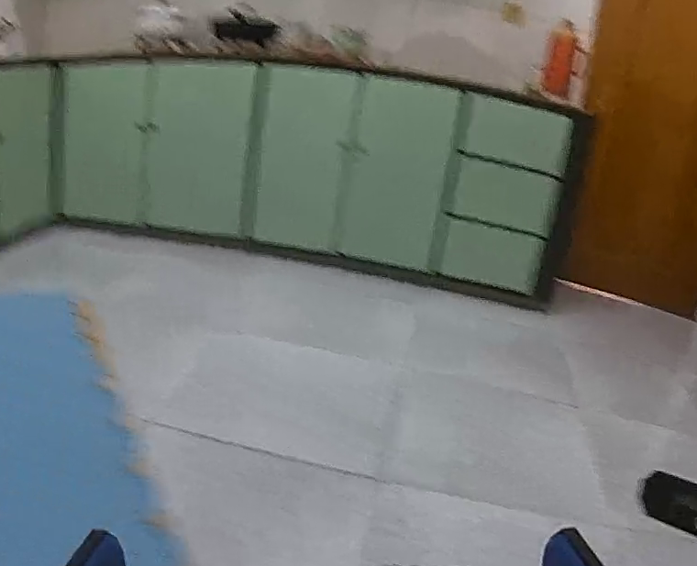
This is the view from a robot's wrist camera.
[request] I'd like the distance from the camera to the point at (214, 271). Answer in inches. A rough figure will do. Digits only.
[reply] 75
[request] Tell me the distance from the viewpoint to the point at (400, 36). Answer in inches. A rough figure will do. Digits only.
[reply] 90
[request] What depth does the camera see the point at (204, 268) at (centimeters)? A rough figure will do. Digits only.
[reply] 194
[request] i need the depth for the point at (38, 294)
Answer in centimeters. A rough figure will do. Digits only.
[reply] 37
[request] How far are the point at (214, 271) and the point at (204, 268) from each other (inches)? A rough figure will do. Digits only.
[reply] 2
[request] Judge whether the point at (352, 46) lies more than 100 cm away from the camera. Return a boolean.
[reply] True
